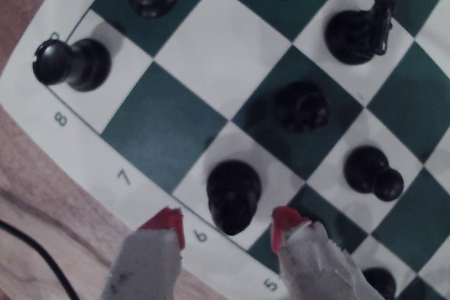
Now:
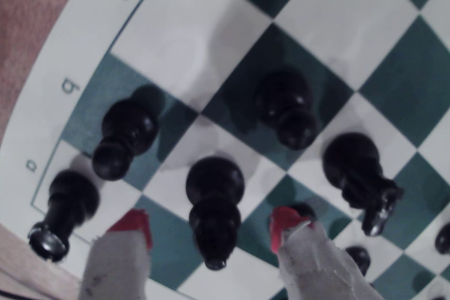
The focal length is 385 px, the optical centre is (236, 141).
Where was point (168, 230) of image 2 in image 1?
[172, 105]
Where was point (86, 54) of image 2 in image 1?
out of view
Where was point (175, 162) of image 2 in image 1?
[189, 27]
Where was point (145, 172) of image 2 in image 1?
[159, 38]
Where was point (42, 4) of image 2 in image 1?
out of view
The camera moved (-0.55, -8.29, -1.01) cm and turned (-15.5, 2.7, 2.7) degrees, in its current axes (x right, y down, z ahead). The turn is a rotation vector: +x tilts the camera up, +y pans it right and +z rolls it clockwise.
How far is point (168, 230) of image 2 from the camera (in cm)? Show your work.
In image 1: (172, 105)
Lens distortion: small
Without the rotation = (172, 105) rotated by (15.5, -2.7, -2.7) degrees = (144, -3)
Parallax in y = -3 - 230 = -233 px
Pixels from centre = -3 - 141 = -144 px
Depth = (focal length * move down - pixels from centre * move ahead) / parallax = (385 * (-8.29) - (-144) * (-1.01)) / (-233) = (-3191.65 - 145.44) / (-233) = -3337.09 / (-233) = 14.3 cm
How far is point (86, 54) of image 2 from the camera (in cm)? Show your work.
In image 1: out of view, so can't triangulate
Depth by eye: about 11.1 cm
